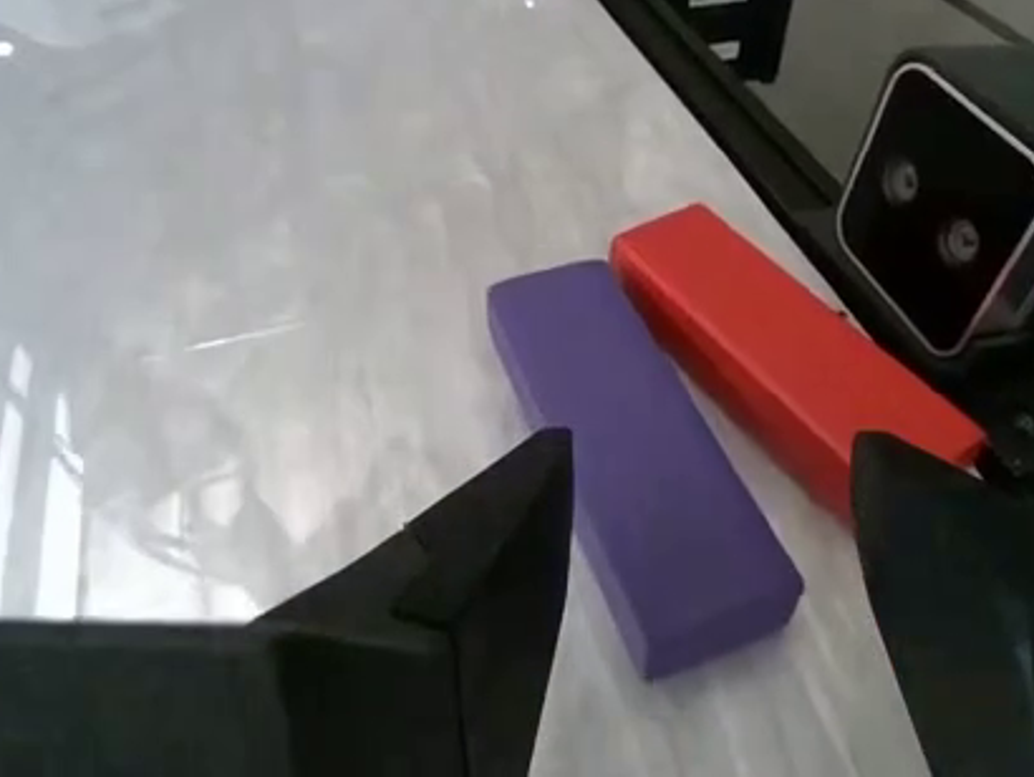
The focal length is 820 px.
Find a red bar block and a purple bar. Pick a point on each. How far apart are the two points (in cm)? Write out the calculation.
Red bar block: pixel (813, 387), depth ≈ 13.8 cm
Purple bar: pixel (699, 584), depth ≈ 11.3 cm
Offset across the image ≈ 3.3 cm
Depth offset = 13.8 − 11.3 = 2.5 cm
Total distance = √(offset across the image² + depth offset²) = √(3.3² + 2.5²) = 4.1 cm
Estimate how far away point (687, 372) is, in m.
0.157
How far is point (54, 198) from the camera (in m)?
0.193
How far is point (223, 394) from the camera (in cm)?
15.3
